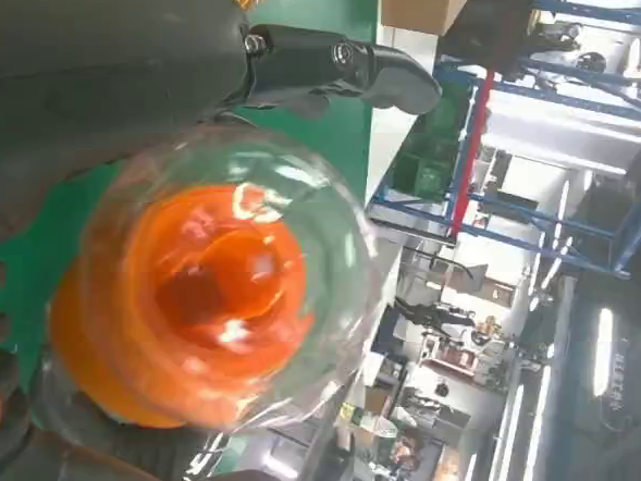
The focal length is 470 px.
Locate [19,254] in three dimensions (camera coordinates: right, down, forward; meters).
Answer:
(-0.195, 0.009, 0.305)

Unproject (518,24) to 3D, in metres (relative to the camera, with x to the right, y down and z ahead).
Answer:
(0.712, -0.777, 1.636)

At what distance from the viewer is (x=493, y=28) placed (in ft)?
5.540

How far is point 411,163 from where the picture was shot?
2.717 metres

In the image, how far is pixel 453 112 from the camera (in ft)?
8.211

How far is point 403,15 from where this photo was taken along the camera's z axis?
32.35 inches

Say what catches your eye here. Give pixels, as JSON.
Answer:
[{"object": "clear cap", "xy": [225, 275]}]

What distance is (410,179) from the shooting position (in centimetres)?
278.0

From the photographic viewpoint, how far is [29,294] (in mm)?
321

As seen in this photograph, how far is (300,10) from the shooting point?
1.882 feet

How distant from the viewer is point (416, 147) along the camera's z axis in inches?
103.81
